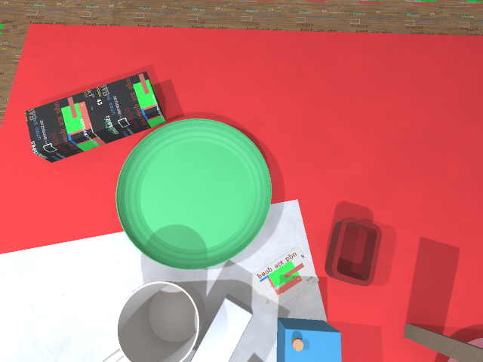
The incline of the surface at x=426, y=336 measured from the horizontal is 90°.
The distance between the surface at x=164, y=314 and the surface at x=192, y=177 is 0.193 meters.
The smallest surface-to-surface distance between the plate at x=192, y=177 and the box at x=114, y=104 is 0.017 meters.
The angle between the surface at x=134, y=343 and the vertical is 3°.
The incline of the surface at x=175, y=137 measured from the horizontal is 29°.
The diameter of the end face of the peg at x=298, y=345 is 0.011 meters.
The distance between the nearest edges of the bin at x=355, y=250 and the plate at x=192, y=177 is 0.098 meters.
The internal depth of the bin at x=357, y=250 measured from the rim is 0.029 meters.
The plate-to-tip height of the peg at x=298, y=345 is 0.009 meters.
